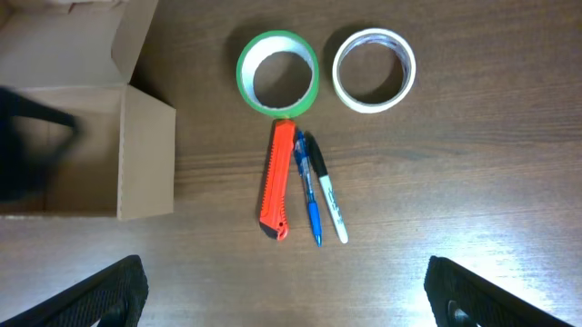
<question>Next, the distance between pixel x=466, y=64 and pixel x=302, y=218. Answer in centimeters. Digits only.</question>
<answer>26.7</answer>
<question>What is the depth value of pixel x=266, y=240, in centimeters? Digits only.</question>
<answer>38.3</answer>
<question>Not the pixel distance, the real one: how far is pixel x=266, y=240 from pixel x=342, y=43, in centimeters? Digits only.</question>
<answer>26.4</answer>
